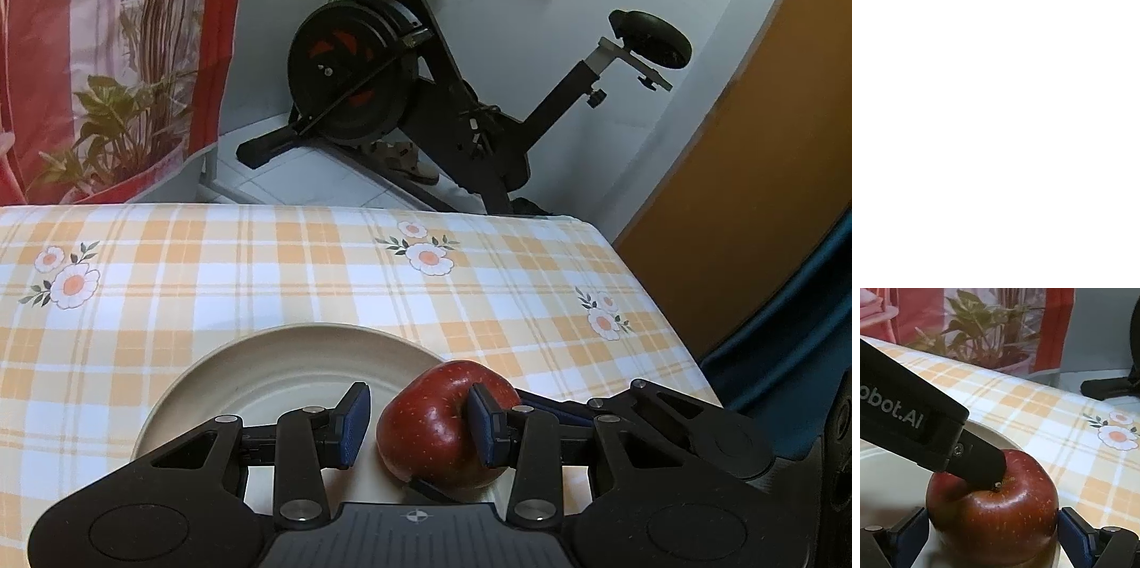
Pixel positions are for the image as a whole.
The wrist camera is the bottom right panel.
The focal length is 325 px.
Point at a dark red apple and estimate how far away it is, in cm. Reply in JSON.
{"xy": [996, 520], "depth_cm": 12.2}
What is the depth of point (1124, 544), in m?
0.087
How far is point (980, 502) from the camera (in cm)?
12.4
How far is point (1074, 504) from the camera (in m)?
0.217
